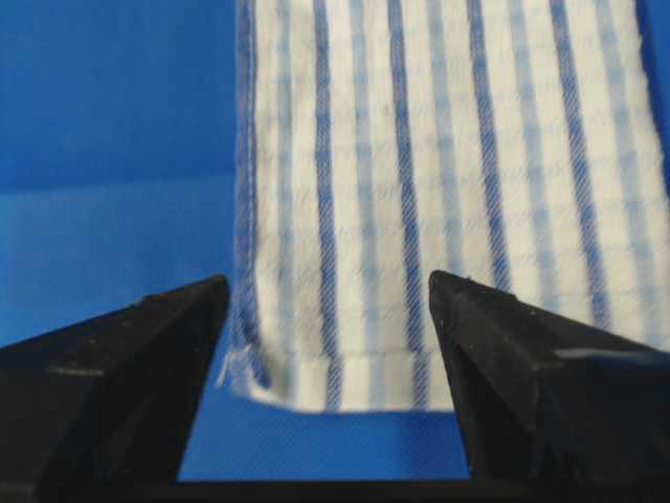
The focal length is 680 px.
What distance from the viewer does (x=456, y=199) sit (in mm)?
217

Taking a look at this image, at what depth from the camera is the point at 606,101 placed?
8.30 inches

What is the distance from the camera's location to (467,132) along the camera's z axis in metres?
0.218

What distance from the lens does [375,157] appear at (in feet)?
0.727

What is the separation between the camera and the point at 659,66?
0.698 feet

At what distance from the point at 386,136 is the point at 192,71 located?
77mm

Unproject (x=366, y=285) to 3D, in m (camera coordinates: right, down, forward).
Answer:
(0.012, 0.008, 0.216)

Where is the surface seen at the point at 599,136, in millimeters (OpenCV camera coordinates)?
(83, -39, 211)

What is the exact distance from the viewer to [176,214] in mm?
234

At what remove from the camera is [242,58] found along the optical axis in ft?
0.771

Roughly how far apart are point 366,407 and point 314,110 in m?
0.097

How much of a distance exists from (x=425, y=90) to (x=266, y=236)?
70mm

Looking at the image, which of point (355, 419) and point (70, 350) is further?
point (355, 419)

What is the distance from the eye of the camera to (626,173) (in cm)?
20.9

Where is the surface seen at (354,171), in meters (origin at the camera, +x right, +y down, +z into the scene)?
(0.008, -0.029, 0.222)

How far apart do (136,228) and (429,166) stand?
10.2 centimetres

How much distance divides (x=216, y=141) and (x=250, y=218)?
0.032 m

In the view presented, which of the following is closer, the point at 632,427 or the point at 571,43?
the point at 632,427

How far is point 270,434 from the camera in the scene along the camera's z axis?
0.701 feet
